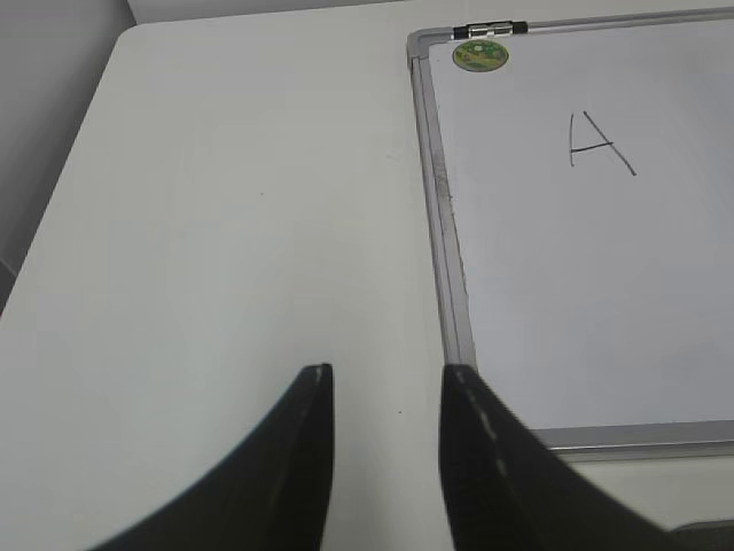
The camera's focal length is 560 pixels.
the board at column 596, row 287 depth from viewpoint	39 cm.
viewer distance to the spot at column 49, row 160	58 cm.
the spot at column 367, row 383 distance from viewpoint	36 cm.
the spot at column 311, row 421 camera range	9 cm.
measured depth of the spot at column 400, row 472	33 cm.
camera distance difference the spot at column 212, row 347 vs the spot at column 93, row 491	5 cm.
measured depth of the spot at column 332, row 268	42 cm.
